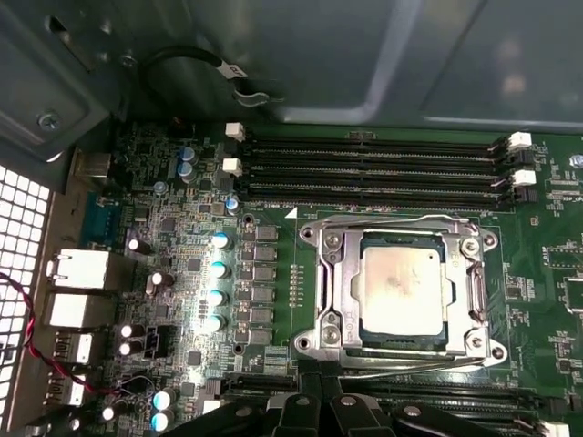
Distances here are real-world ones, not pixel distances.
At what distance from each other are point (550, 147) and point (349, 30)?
0.454 feet

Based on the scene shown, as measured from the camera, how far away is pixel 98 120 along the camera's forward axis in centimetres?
15.5

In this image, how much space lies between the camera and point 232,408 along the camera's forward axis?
10.0 cm

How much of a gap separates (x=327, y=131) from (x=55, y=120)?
0.13 metres

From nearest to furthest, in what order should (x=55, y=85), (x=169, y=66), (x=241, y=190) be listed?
(x=55, y=85)
(x=169, y=66)
(x=241, y=190)

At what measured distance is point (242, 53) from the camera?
15.7 centimetres

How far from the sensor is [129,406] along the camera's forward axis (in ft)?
0.57

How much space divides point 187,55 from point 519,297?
0.638ft

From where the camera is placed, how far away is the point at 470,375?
17.1 centimetres

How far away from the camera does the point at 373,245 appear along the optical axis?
0.18m

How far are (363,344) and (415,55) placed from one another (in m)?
0.13

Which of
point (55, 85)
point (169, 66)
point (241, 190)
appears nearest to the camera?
point (55, 85)

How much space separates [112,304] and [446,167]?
0.614ft

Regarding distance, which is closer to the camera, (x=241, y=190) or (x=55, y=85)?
(x=55, y=85)

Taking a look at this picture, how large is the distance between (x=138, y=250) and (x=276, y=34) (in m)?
0.12

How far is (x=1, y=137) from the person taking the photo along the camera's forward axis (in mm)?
130

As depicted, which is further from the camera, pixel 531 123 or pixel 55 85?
pixel 531 123

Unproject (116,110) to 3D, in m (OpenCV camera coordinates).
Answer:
(-0.079, -0.051, 0.161)

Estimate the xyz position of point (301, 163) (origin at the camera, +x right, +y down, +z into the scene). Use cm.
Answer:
(0.6, -3.3, 19.6)

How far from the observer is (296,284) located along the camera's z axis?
7.24 inches

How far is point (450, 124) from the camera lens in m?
0.20

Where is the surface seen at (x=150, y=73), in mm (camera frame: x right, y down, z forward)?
(-64, -69, 163)

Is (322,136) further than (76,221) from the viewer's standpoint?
Yes
